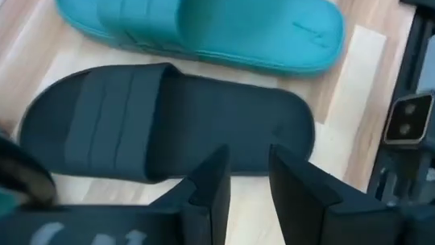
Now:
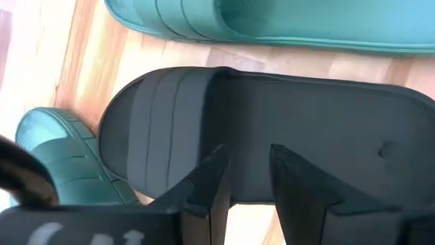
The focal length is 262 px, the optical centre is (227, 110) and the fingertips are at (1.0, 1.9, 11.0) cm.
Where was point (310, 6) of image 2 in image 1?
[229, 35]
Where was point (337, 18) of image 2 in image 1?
[244, 44]
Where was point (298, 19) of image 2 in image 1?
[220, 41]
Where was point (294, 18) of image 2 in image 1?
[217, 41]
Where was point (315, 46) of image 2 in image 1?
[232, 60]
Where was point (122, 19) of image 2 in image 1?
[73, 20]
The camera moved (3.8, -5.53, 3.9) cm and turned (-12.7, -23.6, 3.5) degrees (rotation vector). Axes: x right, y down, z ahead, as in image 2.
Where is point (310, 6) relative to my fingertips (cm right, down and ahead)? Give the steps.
In image 1: (229, 35)
Lens distortion: small
Without the rotation = (229, 35) rotated by (12.7, 23.6, -3.5) degrees = (343, -49)
Parallax in y = -49 − 6 = -55 px
Pixels from centre = -49 − 110 = -159 px
Depth = (focal length × move down − pixels from centre × move ahead) ÷ parallax = (262 × (-5.53) − (-159) × 3.9) ÷ (-55) = (-1448.86 − (-620.1)) ÷ (-55) = -828.76 ÷ (-55) = 15.1 cm
Right of the camera = (x − centre x) × depth ÷ focal length = (310 − 227) × 15.1 ÷ 262 = 4.8 cm
Down from the camera = (y − centre y) × depth ÷ focal length = (6 − 110) × 15.1 ÷ 262 = -6.0 cm
Offset = (right, down, depth) − fingertips = (4.8, -6.0, 15.1) − (1.0, 1.9, 11.0) = (3.8, -7.9, 4.1) cm
If I closed now, would that point be between the fingertips? no
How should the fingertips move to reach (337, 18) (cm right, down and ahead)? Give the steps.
In image 1: (244, 44)
Lens distortion: small
Without the rotation = (244, 44) rotated by (12.7, 23.6, -3.5) degrees = (363, -42)
Parallax in y = -42 − 18 = -60 px
Pixels from centre = -42 − 110 = -152 px
Depth = (focal length × move down − pixels from centre × move ahead) ÷ parallax = (262 × (-5.53) − (-152) × 3.9) ÷ (-60) = (-1448.86 − (-592.8)) ÷ (-60) = -856.06 ÷ (-60) = 14.3 cm
Right of the camera = (x − centre x) × depth ÷ focal length = (337 − 227) × 14.3 ÷ 262 = 6.0 cm
Down from the camera = (y − centre y) × depth ÷ focal length = (18 − 110) × 14.3 ÷ 262 = -5.0 cm
Offset = (right, down, depth) − fingertips = (6.0, -5.0, 14.3) − (1.0, 1.9, 11.0) = (5.0, -6.9, 3.3) cm
If I closed now, would that point be between the fingertips? no
